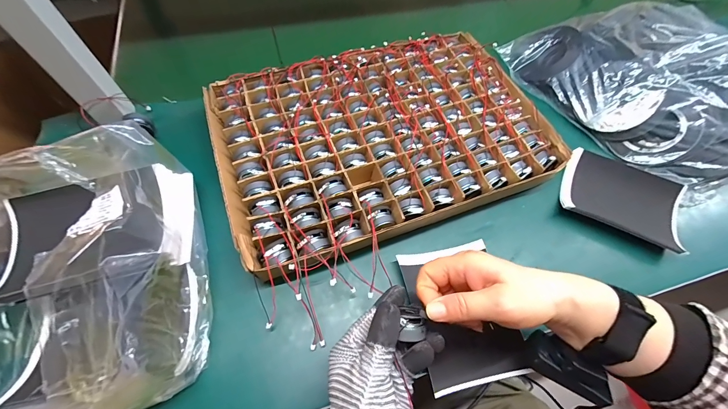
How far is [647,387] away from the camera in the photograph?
25.7 centimetres

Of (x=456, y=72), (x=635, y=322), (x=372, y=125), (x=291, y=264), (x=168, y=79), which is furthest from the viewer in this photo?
(x=168, y=79)

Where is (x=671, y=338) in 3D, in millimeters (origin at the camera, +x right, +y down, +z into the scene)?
(231, 101, 232)

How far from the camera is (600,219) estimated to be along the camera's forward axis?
38.2 cm

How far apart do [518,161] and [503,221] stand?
3.14 inches

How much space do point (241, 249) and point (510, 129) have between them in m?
0.37

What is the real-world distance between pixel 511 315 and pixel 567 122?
39.4 cm

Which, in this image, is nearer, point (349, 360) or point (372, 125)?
point (349, 360)

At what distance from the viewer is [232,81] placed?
0.43m

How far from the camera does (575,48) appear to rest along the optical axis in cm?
48.4

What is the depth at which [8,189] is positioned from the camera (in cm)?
30.5

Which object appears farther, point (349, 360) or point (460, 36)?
point (460, 36)

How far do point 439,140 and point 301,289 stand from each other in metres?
0.26

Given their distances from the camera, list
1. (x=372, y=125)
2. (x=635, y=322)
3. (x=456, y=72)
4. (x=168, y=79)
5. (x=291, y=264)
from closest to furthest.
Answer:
(x=635, y=322)
(x=291, y=264)
(x=372, y=125)
(x=456, y=72)
(x=168, y=79)

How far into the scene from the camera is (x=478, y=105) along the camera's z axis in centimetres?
43.9

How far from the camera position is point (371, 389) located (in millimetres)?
228

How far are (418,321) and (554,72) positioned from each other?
467 mm

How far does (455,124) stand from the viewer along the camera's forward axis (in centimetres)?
42.0

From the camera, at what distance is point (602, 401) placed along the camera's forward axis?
26.3 cm

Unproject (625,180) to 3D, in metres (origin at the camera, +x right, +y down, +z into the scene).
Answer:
(0.346, -0.032, 0.409)

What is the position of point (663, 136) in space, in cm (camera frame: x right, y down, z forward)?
(41.1, -9.3, 42.4)

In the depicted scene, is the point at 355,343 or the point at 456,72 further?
the point at 456,72
